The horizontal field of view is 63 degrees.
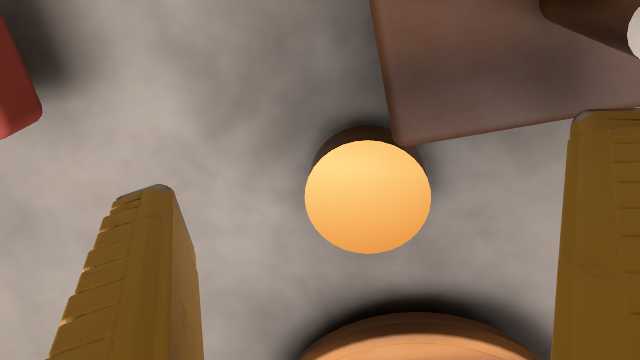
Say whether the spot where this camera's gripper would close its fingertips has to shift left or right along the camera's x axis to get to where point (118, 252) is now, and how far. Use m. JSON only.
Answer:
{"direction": "left", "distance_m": 0.064}

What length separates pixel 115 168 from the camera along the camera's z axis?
0.252m

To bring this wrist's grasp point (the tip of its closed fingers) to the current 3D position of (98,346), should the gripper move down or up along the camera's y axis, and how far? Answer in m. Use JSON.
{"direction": "down", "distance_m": 0.027}

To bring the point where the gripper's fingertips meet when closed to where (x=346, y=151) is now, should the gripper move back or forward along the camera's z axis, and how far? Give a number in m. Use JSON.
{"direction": "forward", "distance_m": 0.049}

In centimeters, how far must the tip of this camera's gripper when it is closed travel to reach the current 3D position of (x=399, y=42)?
5.9

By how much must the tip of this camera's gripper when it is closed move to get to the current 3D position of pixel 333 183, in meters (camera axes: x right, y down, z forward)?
(-0.009, -0.001, 0.055)

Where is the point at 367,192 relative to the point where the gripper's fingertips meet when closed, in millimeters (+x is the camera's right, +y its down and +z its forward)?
(5, 2, 56)

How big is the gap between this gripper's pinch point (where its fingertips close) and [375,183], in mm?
54

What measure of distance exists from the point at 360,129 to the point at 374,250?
0.054 meters

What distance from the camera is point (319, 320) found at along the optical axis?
0.278 meters

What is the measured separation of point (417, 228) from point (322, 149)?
0.177 feet

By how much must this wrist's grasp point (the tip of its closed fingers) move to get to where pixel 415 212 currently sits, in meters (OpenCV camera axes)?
(0.026, 0.011, 0.058)

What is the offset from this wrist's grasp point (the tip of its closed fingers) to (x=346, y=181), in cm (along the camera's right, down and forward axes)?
(-0.4, -0.2, 5.4)

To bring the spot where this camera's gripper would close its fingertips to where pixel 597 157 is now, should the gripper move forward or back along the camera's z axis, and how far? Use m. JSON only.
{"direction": "back", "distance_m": 0.048}

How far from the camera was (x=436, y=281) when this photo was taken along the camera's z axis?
0.860 feet

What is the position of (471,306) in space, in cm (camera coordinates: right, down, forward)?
(7.7, 6.4, 26.6)

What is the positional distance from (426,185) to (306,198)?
0.051m

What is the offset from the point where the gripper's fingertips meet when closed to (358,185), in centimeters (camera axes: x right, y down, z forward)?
(0.1, -0.1, 5.5)

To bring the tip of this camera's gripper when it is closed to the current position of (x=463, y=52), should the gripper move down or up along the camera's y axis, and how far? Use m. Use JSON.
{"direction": "up", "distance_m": 0.049}

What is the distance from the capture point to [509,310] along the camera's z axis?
26.5 cm
